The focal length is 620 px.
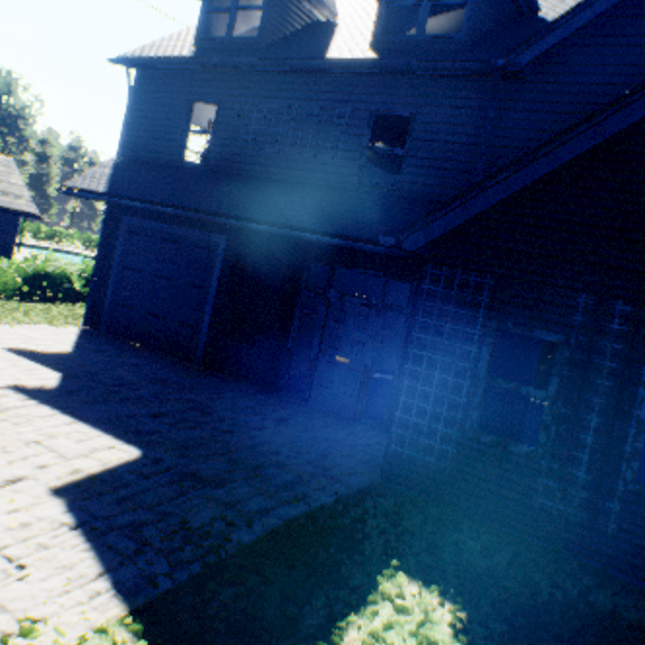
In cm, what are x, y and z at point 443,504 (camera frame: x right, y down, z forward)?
(166, 244, 857)

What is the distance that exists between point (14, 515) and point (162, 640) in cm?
232

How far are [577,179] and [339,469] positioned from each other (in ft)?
16.7

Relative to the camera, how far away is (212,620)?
523cm

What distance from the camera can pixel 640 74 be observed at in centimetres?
962

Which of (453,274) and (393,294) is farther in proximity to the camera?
(393,294)

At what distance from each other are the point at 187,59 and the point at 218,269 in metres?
4.97

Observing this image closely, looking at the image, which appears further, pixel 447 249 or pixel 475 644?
pixel 447 249

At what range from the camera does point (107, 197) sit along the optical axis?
13924mm

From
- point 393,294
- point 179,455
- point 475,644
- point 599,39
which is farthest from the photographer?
point 393,294

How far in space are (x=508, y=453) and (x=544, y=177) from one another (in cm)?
363

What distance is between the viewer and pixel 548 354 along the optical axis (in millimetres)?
17610

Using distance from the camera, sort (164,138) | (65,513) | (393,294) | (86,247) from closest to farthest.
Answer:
1. (65,513)
2. (164,138)
3. (393,294)
4. (86,247)

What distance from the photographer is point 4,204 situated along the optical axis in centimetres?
2577

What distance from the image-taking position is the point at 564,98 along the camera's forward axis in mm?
10219

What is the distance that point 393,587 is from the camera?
19.7ft

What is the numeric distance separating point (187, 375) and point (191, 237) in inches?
137

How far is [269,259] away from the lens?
13.3 meters

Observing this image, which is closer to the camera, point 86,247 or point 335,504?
point 335,504

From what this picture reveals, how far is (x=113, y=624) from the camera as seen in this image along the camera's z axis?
16.6ft

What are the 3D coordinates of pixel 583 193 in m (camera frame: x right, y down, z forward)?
(3.32, -1.66, 7.70)

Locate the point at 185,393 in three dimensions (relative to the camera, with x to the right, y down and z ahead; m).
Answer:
(-2.49, 1.26, 11.54)

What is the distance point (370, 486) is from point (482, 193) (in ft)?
14.2
